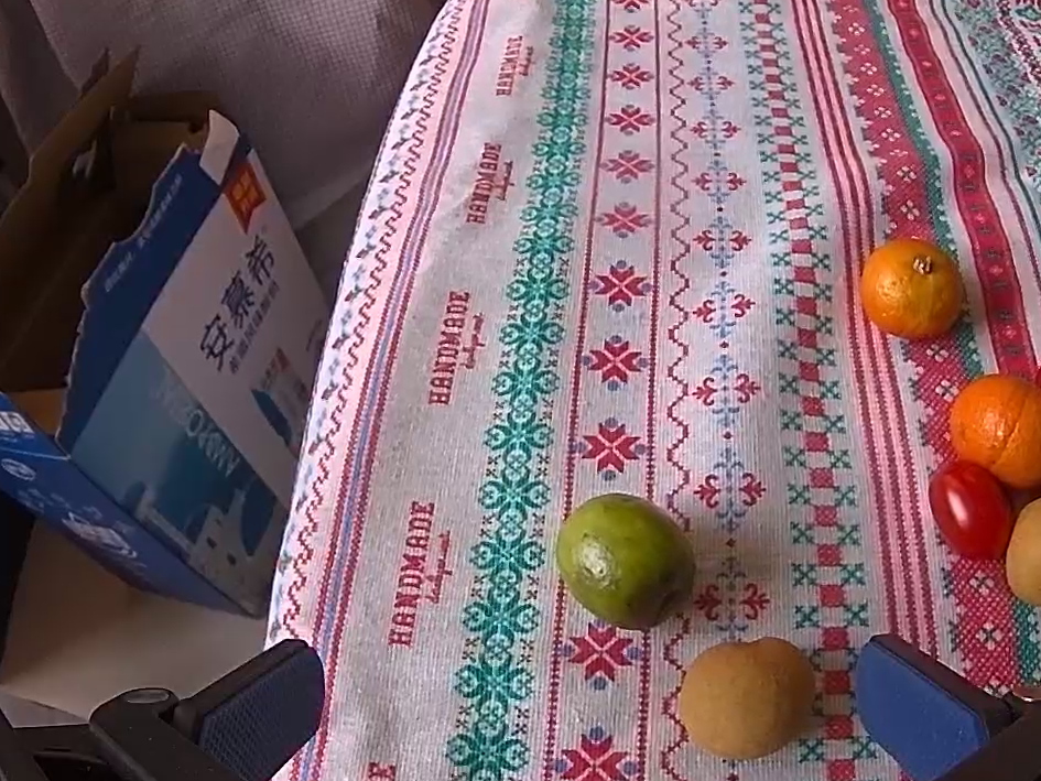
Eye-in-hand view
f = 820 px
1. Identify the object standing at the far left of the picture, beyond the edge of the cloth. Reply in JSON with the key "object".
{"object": "open cardboard box"}
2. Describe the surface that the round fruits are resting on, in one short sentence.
They are on a white cloth with red, green and blue patterned stripes.
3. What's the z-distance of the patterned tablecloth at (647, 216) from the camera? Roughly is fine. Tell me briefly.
27 centimetres from the camera.
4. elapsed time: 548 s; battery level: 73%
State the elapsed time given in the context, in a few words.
548 s
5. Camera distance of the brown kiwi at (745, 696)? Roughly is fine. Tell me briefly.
Looks like 16 centimetres.
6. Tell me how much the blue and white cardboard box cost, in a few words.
Can't tell from the photo.
